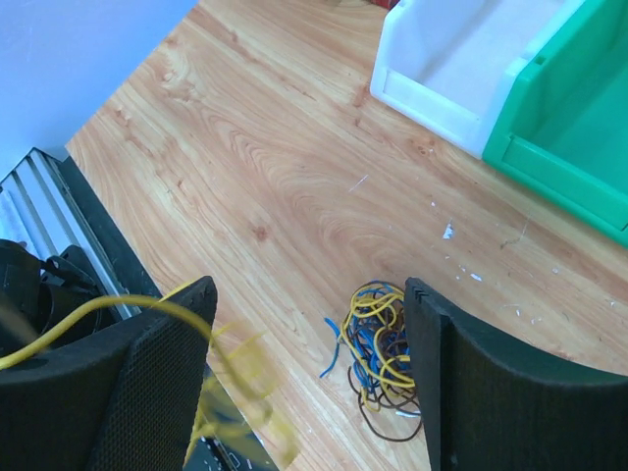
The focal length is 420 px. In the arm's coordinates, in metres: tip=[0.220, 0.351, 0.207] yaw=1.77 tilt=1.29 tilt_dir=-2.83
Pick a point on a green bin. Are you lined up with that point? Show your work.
Green bin: at (621, 127)
Where the gripper would land if it went straight down: (411, 355)
Error right in the image ~ 0.171 m
Error up in the image ~ 0.157 m
Image right, in the arm's axes = (cos(yaw), sin(yaw)) = (cos(1.77), sin(1.77)) = (-0.198, 0.980)
Image up, in the arm's axes = (-sin(yaw), cos(yaw)) = (-0.980, -0.198)
Move = error right * image right + error up * image up = 0.171 * (-0.198, 0.980) + 0.157 * (-0.980, -0.198) = (-0.188, 0.136) m
Target = tip + move = (0.220, 0.351) + (-0.188, 0.136) = (0.032, 0.487) m
Distance to move = sqrt((-0.188)**2 + 0.136**2) = 0.232 m
Lined up (within 0.02 m)? 0.232 >= 0.02, so no
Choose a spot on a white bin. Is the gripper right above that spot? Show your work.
White bin: at (460, 44)
Where the gripper would land if it went straight down: (411, 355)
Error right in the image ~ 0.068 m
Error up in the image ~ 0.276 m
Image right, in the arm's axes = (cos(yaw), sin(yaw)) = (cos(1.77), sin(1.77)) = (-0.198, 0.980)
Image up, in the arm's axes = (-sin(yaw), cos(yaw)) = (-0.980, -0.198)
Move = error right * image right + error up * image up = 0.068 * (-0.198, 0.980) + 0.276 * (-0.980, -0.198) = (-0.284, 0.012) m
Target = tip + move = (0.220, 0.351) + (-0.284, 0.012) = (-0.064, 0.363) m
Distance to move = sqrt((-0.284)**2 + 0.012**2) = 0.284 m
Lined up (within 0.02 m)? 0.284 >= 0.02, so no
